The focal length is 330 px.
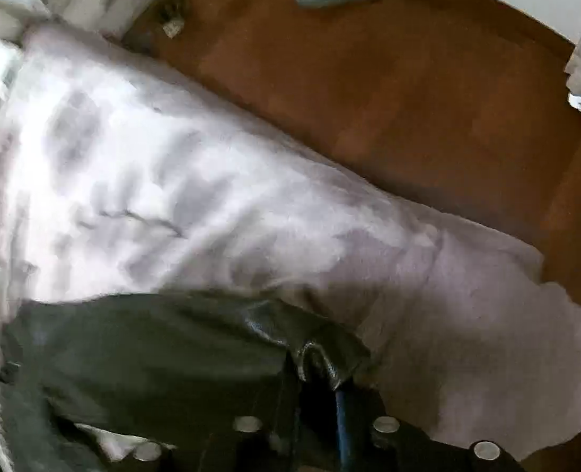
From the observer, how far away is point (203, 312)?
128 mm

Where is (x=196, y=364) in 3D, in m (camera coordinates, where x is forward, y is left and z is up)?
(0.118, 0.038, -0.050)

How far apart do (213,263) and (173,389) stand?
56 millimetres

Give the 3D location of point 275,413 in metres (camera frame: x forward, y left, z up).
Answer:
(0.078, 0.005, -0.047)

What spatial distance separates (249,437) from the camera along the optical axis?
67mm

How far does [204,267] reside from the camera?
0.14 m

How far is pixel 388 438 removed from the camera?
0.07 meters

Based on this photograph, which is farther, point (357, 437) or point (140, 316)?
point (140, 316)

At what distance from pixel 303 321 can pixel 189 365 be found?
0.169 ft

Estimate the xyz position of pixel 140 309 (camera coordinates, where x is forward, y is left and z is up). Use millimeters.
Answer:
(136, 70, -32)

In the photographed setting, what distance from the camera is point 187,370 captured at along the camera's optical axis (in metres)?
0.12

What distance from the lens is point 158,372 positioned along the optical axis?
12.0cm

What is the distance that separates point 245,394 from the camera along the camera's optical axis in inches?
4.24

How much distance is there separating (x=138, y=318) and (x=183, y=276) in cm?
3.0

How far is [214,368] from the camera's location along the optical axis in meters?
0.12

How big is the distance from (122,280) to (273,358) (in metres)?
0.09

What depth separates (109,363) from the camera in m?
0.13

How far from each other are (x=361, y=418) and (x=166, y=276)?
10.5cm

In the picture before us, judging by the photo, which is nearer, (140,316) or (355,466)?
(355,466)

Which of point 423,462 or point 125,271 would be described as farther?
point 125,271

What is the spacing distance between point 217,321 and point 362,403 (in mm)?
67
